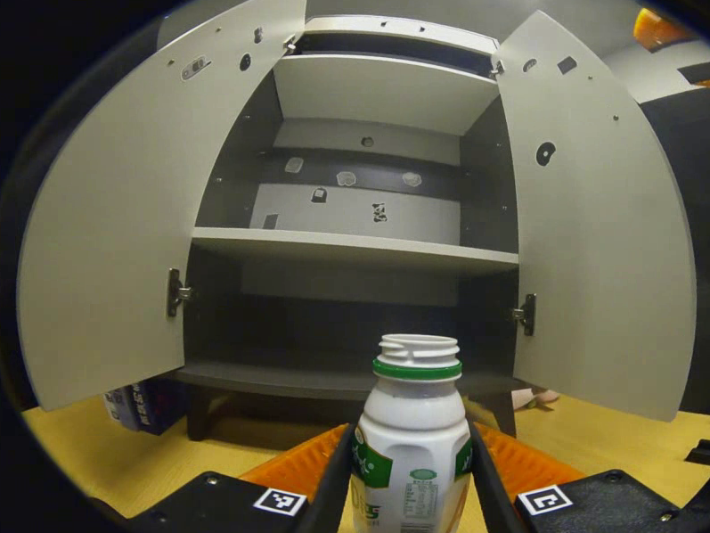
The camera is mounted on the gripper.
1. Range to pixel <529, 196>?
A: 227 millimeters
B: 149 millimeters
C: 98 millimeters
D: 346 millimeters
D
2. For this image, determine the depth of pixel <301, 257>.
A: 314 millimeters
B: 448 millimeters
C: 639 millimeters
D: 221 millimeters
B
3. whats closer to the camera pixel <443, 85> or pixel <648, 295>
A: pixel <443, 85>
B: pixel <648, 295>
B
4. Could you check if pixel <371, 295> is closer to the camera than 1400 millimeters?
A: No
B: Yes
B
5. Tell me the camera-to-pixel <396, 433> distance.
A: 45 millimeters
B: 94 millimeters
B
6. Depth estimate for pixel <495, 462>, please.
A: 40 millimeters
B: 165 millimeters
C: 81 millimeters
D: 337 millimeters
C
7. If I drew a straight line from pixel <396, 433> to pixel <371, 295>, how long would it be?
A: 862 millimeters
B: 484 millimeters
B
